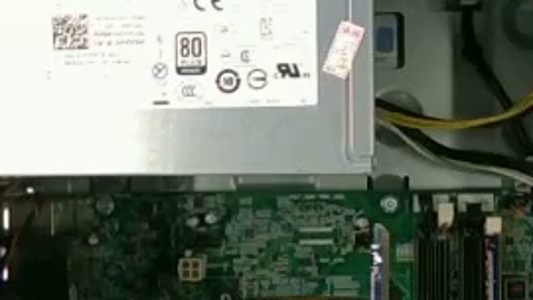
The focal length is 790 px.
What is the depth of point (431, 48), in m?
0.37
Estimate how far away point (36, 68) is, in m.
0.22
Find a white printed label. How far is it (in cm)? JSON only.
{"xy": [184, 32], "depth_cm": 22.0}
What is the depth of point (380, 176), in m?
0.37
